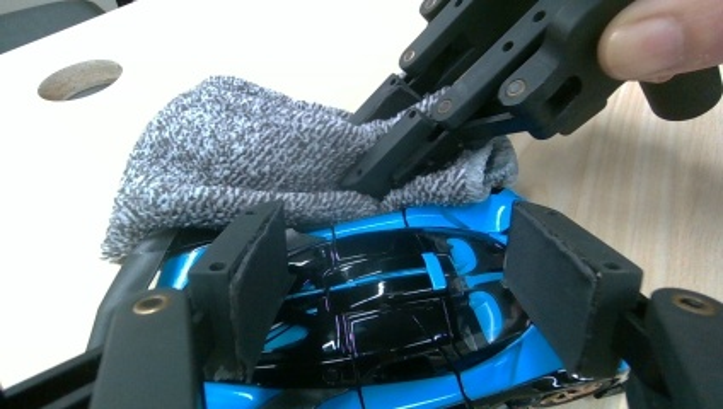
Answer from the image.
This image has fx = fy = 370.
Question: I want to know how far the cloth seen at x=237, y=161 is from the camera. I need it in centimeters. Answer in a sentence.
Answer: I'd estimate 12.3 cm.

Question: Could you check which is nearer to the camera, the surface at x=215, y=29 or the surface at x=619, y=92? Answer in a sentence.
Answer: It's the surface at x=619, y=92.

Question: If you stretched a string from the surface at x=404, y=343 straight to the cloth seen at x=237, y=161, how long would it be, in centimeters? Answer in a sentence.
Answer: The distance is about 7.9 cm.

